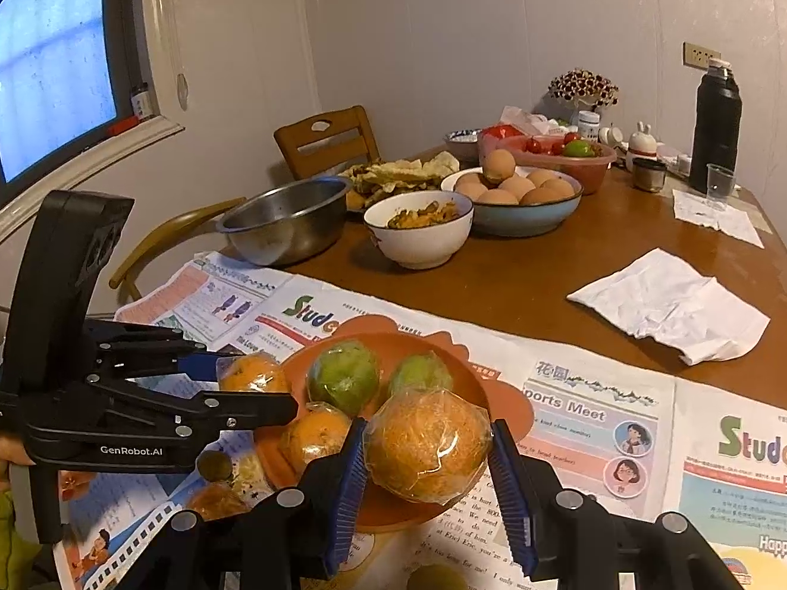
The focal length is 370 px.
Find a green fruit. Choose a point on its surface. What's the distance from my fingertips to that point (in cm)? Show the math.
Where the fingertips would meet: pixel (431, 439), depth ≈ 12.9 cm
Green fruit: pixel (345, 372), depth ≈ 21.3 cm
Ahead = object depth - fingertip depth = 21.3 - 12.9 = 8.4 cm
Right of the fingertips ≈ -5.1 cm
Down from the fingertips ≈ -1.7 cm
Total distance = sqrt(ahead^2 + right^2 + down^2) = sqrt(8.4^2 + (-5.1)^2 + (-1.7)^2) = 10.0 cm
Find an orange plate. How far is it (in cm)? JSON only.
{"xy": [385, 512], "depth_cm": 16.4}
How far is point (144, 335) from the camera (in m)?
0.17
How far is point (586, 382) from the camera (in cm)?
23.1
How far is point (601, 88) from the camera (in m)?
0.69
